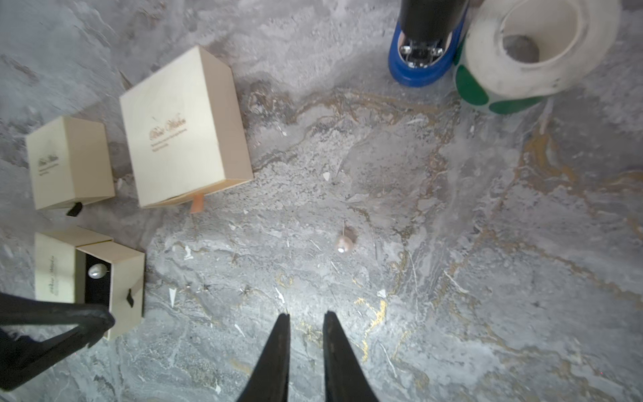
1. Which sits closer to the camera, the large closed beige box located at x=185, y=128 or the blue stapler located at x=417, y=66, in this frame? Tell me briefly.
The blue stapler.
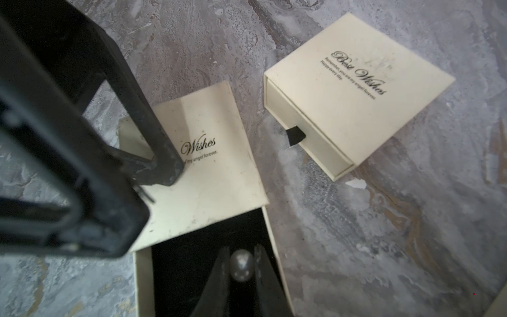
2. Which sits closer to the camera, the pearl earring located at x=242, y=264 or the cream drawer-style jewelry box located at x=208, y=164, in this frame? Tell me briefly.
The pearl earring.
